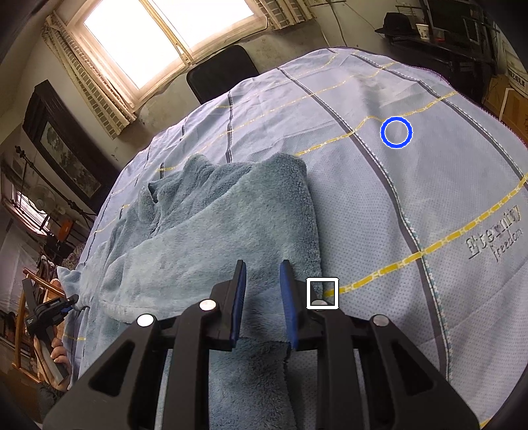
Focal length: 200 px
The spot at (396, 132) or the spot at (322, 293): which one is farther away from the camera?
spot at (396, 132)
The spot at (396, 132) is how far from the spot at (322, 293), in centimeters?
18.4
